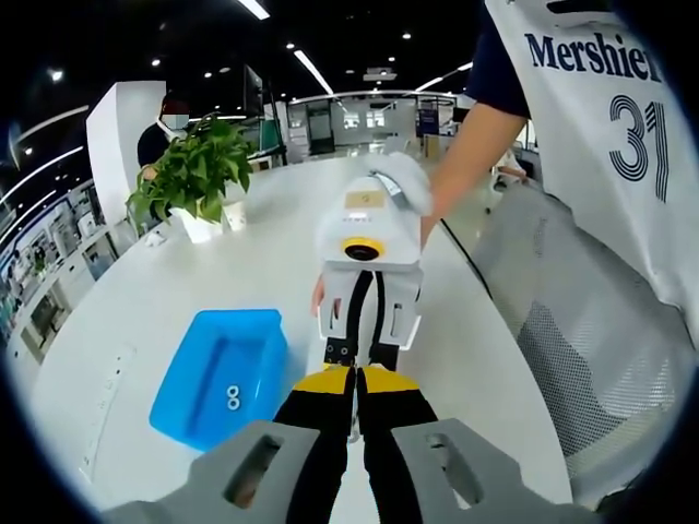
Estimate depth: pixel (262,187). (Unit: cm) It's roughly 104.0 cm from the lens.
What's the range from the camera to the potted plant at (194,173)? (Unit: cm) The potted plant at (194,173) sits about 38.6 cm away.
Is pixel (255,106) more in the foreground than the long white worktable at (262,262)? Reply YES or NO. NO
